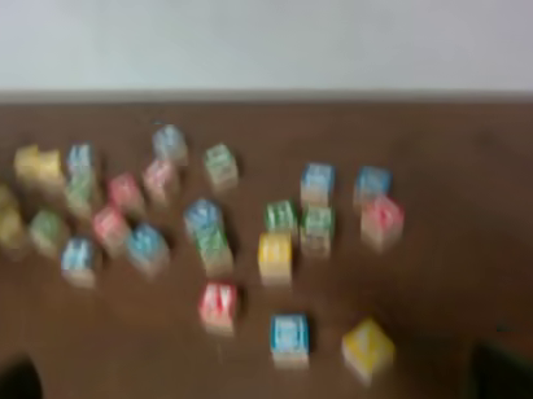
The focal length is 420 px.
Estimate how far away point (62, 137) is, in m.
0.607
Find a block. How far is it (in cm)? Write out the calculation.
Position in the image: (367, 343)
Endpoints: (349, 365), (385, 336)
Size in pixels = sqrt((385 - 349)^2 + (365 - 336)^2) = 46 px
True size: about 3.9 cm
Depth = focal length * true size / size in pixels = 420 * 3.9 / 46 = 35.6 cm
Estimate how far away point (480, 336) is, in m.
0.355
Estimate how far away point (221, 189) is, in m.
0.498
